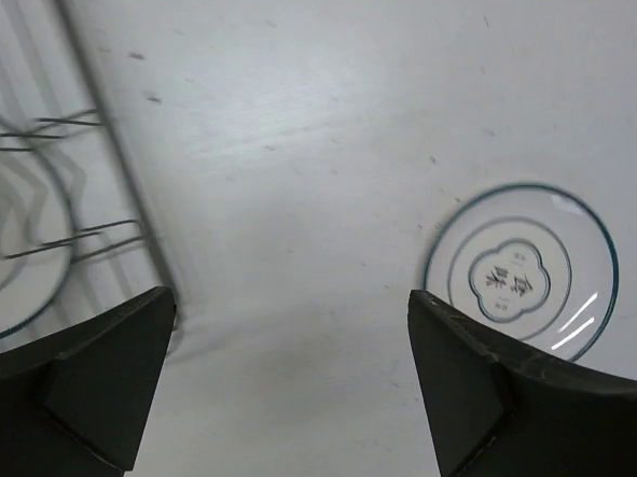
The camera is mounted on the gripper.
### Camera distance of the spot at column 599, row 82?
[a] 15 inches [b] 29 inches
[a]

### In this photo, does the spot at column 10, row 8 lie less than 5.9 inches from the point the shot was taken from?
[a] No [b] Yes
[a]

### What's the spatial distance between the spot at column 499, row 101 and the spot at column 523, row 153? No need to be exact.
2 inches

### Report the point-to-point distance between the spot at column 633, row 238 and the spot at column 599, row 82.
[a] 1 inch [b] 3 inches [c] 6 inches
[c]

### please estimate depth for the spot at column 554, row 214
[a] 15 inches [b] 8 inches
[a]

